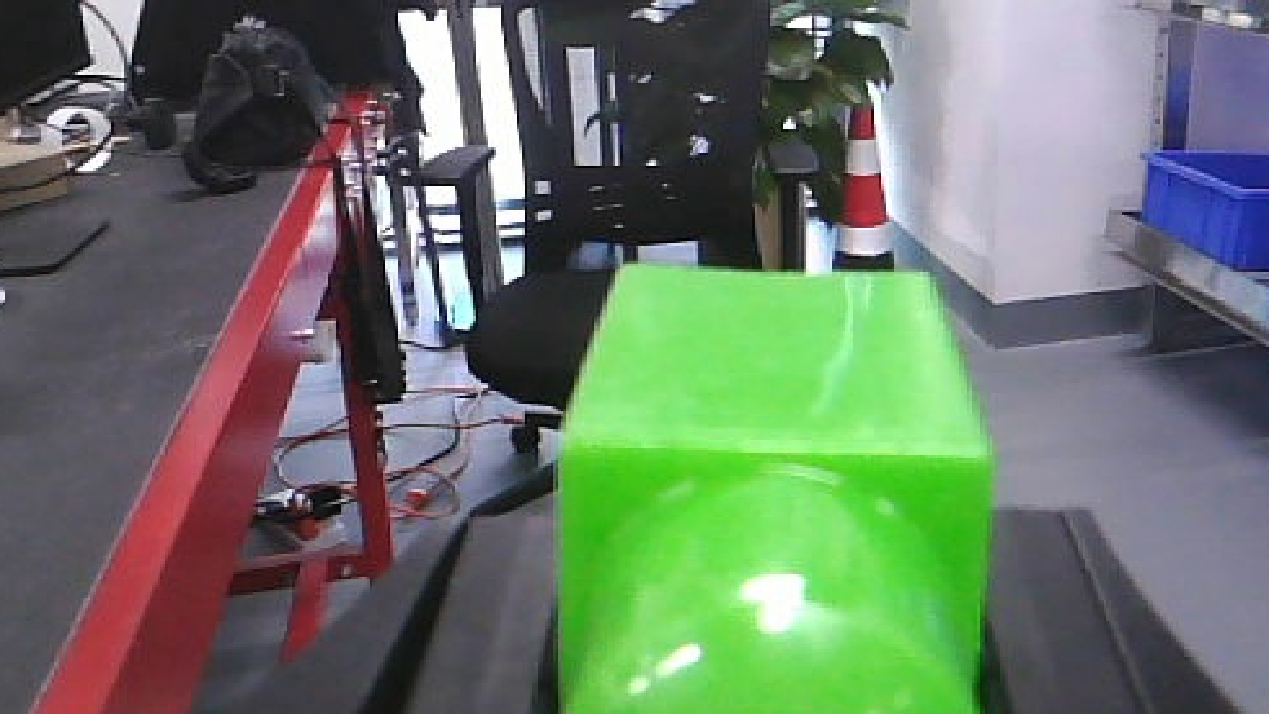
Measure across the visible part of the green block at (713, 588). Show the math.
Actual span ≈ 3.0 cm
Opposite edges: (558, 587), (985, 591)
Apparent span = √((985 - 558)² + (591 - 587)²) = 427 px
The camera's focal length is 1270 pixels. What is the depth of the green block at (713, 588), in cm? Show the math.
Distance from the camera = focal length · actual span / apparent span = 1270 · 3.0 / 427 = 8.9 cm
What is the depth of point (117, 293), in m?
1.215
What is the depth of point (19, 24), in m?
1.366
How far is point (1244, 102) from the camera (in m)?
2.732
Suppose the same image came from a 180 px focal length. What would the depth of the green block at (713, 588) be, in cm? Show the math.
Distance from the camera = focal length · actual span / apparent span = 180 · 3.0 / 427 = 1.3 cm
